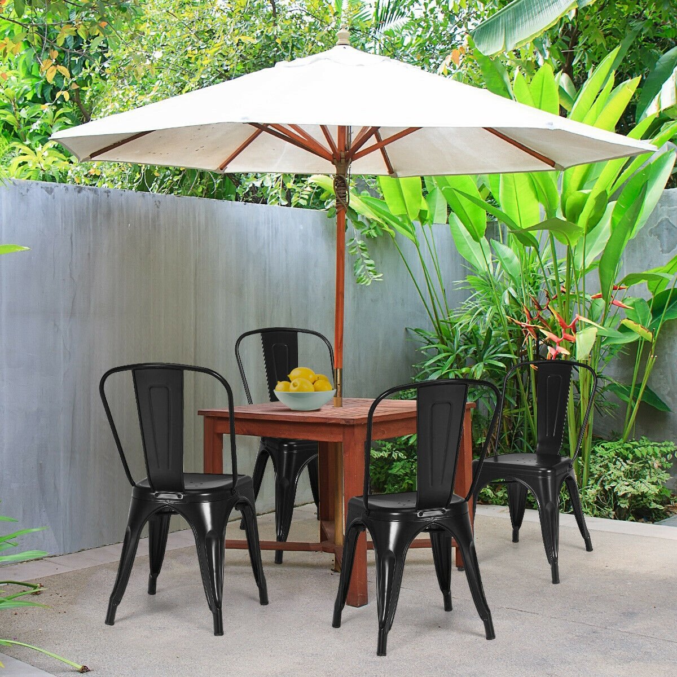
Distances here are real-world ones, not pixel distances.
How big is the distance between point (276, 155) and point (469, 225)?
1370 mm

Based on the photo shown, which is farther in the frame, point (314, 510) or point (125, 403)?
point (314, 510)

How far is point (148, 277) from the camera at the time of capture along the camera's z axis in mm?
4352

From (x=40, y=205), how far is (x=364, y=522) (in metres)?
2.20

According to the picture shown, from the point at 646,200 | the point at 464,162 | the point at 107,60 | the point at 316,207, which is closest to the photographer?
the point at 464,162

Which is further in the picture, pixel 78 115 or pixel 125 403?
pixel 78 115

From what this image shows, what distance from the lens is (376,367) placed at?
19.1 feet

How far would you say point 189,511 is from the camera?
2959mm

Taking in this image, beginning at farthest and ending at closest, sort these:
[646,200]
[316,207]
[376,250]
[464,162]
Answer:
[316,207]
[376,250]
[646,200]
[464,162]

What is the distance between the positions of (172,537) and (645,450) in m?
2.83

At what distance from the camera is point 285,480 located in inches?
160

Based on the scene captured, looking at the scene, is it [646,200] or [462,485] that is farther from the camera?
[646,200]

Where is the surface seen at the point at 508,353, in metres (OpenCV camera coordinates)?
(1.11, 0.10, 5.44)

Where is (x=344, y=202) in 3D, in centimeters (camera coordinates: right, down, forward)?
(3, -62, 374)

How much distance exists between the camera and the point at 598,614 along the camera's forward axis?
10.2ft

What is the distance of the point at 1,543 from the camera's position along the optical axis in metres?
2.58

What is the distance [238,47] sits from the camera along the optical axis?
7328 millimetres

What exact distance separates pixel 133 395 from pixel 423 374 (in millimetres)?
2416

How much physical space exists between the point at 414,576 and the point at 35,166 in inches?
169

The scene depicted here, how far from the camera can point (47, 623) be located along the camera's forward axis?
9.86ft

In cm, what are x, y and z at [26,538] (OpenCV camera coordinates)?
(-144, 92, 382)

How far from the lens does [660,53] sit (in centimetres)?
861

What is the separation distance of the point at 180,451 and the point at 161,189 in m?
4.78
